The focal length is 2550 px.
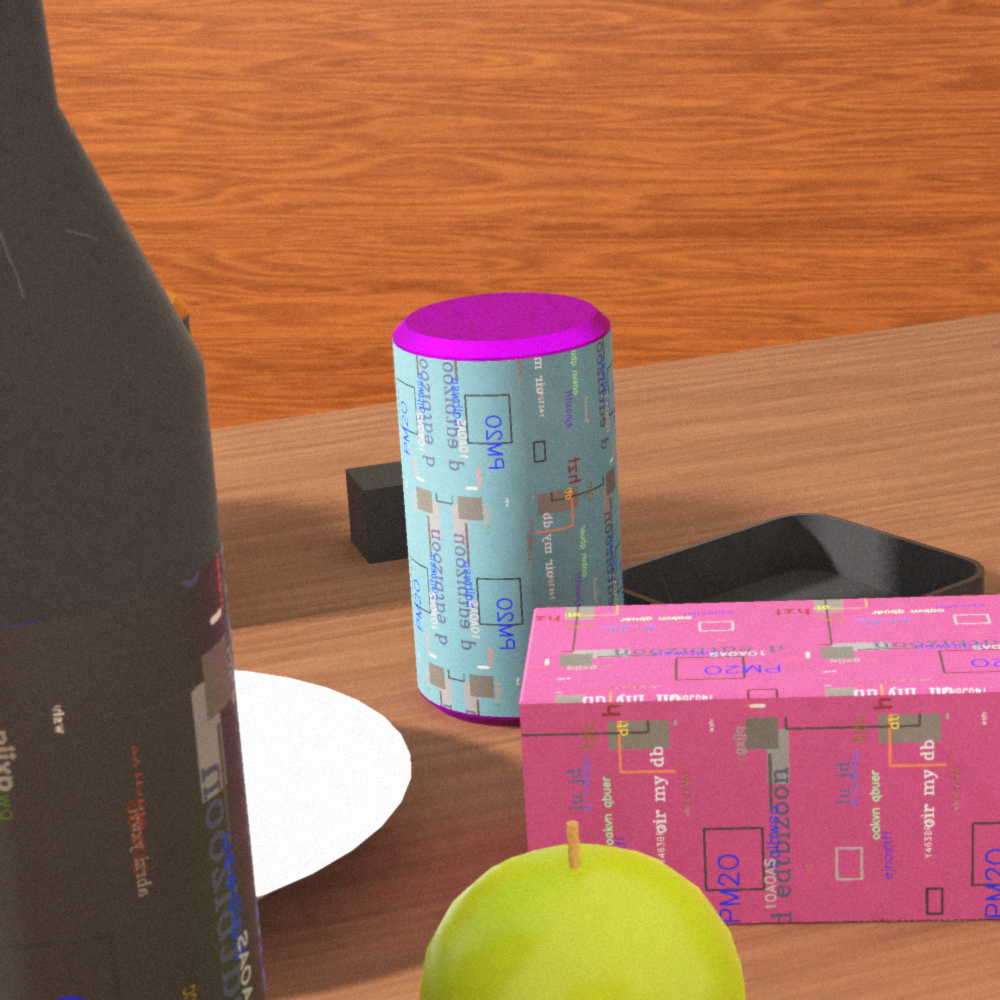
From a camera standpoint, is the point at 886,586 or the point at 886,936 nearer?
the point at 886,936

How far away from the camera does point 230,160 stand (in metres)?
3.512

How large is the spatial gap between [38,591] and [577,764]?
21.2cm

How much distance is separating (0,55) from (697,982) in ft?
0.767

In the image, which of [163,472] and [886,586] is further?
[886,586]

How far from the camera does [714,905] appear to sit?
0.649 meters

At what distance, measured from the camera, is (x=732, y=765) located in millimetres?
636

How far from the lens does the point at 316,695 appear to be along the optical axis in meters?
0.754

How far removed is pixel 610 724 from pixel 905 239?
275.8 centimetres

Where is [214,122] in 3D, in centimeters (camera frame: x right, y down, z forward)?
(-39.2, -51.9, 350.0)

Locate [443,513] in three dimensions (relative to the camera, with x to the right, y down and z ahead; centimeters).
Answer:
(-1.7, 0.4, 76.0)

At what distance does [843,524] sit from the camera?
0.871 metres

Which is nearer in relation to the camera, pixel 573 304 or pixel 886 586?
pixel 573 304

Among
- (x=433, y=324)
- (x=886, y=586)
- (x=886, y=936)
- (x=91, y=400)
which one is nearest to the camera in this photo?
(x=91, y=400)

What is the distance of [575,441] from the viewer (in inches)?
29.65

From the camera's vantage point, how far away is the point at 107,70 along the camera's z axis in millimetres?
3513

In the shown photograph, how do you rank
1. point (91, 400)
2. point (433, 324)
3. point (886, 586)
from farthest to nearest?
1. point (886, 586)
2. point (433, 324)
3. point (91, 400)

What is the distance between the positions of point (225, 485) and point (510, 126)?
2427 millimetres

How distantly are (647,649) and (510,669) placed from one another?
11.3 cm

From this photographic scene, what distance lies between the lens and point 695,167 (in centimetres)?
335.5

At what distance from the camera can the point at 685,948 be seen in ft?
1.739

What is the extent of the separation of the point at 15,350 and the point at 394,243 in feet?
10.034

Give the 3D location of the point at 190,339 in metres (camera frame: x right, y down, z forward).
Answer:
(-0.059, -0.031, 0.487)
